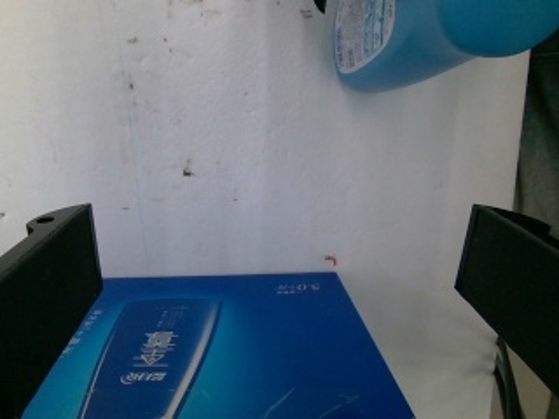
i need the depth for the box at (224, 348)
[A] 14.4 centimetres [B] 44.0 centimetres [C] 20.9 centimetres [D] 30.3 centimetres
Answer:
[C]
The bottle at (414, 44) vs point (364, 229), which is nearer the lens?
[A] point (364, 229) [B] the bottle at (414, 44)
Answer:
[B]
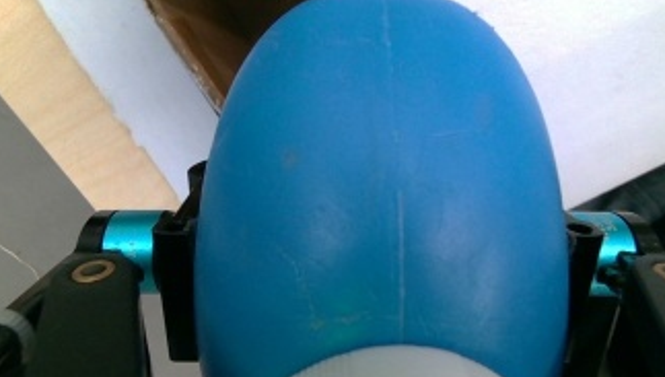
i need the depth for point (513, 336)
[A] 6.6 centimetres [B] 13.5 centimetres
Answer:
[A]
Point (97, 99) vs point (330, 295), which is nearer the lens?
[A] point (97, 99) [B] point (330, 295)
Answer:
[B]
